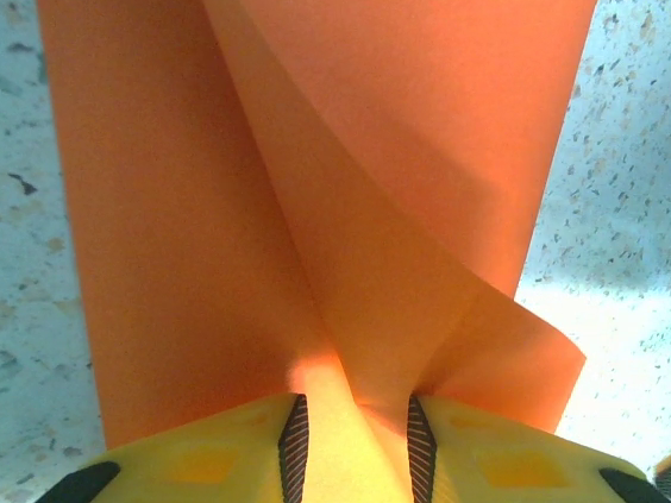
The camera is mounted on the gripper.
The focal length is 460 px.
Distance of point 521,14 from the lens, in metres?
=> 0.088 m.
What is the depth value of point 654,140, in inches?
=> 5.0 in.
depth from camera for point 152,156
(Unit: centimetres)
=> 6.7 cm.
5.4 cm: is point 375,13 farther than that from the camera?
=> Yes.
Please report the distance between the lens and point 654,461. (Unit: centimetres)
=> 23.1 cm.
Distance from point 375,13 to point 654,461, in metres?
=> 0.266 m.
